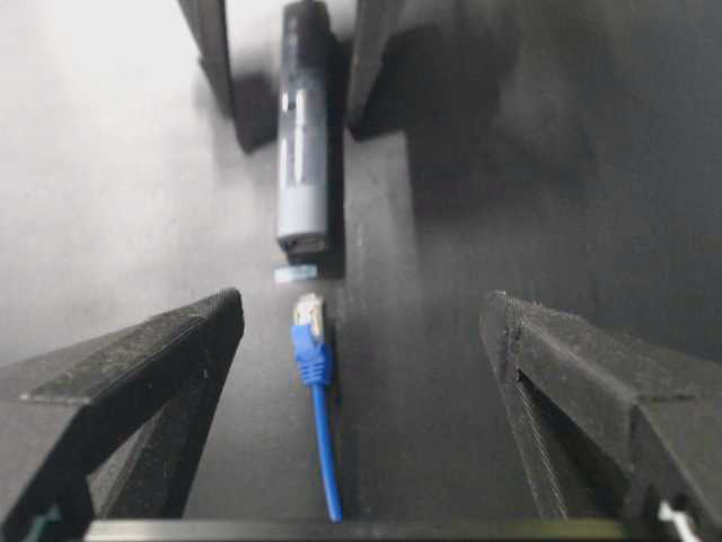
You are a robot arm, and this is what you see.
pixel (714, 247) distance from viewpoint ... 29.7 centimeters
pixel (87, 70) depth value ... 36.3 centimeters
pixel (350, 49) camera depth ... 35.6 centimeters
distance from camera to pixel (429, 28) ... 35.7 centimeters
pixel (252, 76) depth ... 35.4 centimeters
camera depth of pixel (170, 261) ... 31.6 centimeters
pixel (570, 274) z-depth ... 29.8 centimeters
